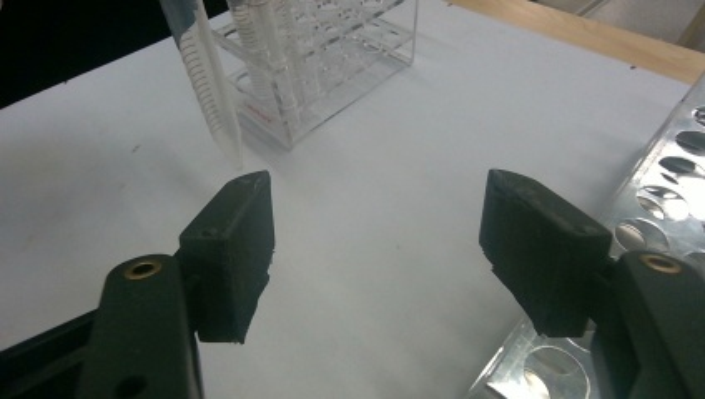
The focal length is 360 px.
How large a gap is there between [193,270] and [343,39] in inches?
9.36

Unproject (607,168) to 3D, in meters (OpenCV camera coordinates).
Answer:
(0.182, -0.022, 0.256)

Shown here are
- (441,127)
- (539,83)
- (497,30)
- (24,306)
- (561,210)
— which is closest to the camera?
(561,210)

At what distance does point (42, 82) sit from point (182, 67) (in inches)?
6.75

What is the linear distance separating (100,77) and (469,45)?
379 mm

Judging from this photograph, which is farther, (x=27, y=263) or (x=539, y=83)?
(x=539, y=83)

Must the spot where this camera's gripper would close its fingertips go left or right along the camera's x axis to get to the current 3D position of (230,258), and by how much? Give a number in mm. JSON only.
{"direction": "left", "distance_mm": 32}

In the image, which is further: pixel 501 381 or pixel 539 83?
pixel 539 83

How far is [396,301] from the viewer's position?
0.682ft

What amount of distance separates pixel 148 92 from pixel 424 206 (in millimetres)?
289

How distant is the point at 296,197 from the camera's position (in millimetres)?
259

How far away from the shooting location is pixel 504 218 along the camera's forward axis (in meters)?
0.089

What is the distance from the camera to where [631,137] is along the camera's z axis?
27.2 cm

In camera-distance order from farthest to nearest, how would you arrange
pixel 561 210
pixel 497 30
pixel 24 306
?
1. pixel 497 30
2. pixel 24 306
3. pixel 561 210

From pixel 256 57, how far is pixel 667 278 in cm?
24.2

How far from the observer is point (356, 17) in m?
0.271

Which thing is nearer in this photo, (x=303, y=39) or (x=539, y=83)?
(x=303, y=39)

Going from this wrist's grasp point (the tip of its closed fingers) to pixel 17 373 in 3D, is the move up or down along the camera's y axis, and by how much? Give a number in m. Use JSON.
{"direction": "down", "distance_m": 0.021}

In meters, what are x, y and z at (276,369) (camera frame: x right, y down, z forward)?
(-0.040, 0.090, 0.190)

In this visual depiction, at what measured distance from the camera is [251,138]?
299 millimetres

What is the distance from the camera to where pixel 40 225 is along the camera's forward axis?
25.8cm

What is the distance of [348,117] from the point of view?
307 millimetres

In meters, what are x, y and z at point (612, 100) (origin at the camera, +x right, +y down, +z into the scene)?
(0.217, -0.082, 0.298)

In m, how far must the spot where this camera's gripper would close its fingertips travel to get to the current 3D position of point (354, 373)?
0.111

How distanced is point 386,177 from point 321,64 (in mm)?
97

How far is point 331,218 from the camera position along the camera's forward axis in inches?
9.67

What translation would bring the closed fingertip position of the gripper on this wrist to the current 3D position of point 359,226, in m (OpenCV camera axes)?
(-0.004, 0.012, 0.128)
